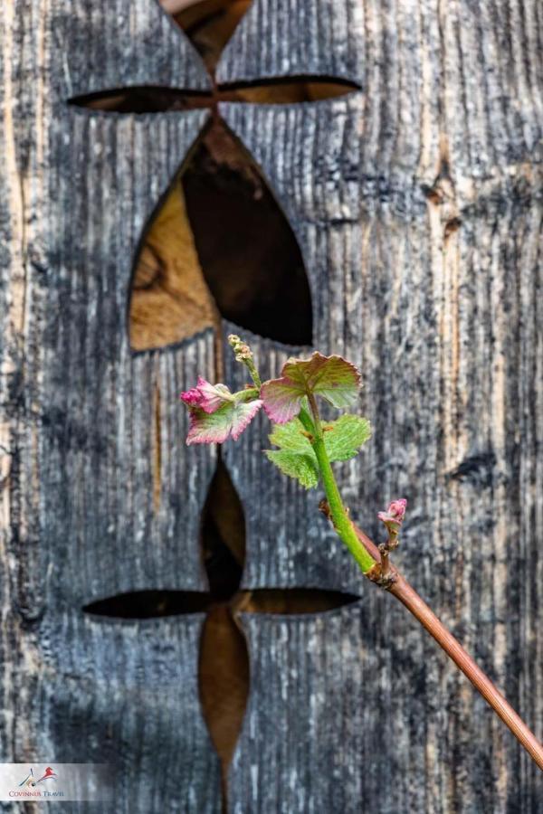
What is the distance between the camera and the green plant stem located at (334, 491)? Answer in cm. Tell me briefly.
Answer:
I'd say 46.9 centimetres.
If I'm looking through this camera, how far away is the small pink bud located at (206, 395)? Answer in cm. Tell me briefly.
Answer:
Approximately 46.4 centimetres.
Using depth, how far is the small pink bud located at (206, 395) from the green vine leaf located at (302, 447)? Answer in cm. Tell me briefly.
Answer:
About 5.2 centimetres.
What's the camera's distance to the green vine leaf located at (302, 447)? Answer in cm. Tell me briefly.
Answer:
About 49.7 centimetres.
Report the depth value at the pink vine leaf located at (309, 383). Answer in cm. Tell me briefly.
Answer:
Maybe 46.2 centimetres.
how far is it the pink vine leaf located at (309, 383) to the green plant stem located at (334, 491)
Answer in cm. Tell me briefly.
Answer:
It comes to 4.0 centimetres.
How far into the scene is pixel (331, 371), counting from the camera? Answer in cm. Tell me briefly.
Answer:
Approximately 45.9 centimetres.
